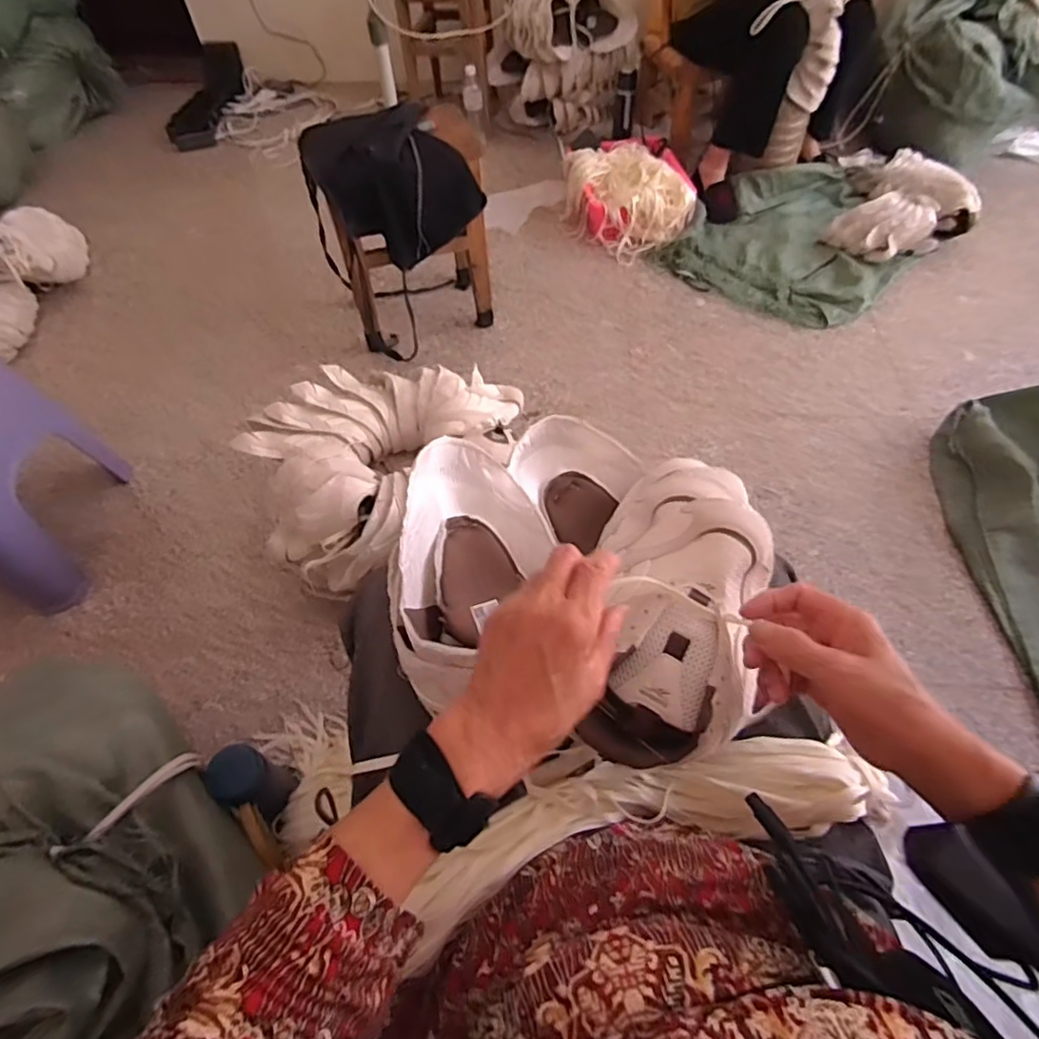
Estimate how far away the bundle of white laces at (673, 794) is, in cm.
47.5
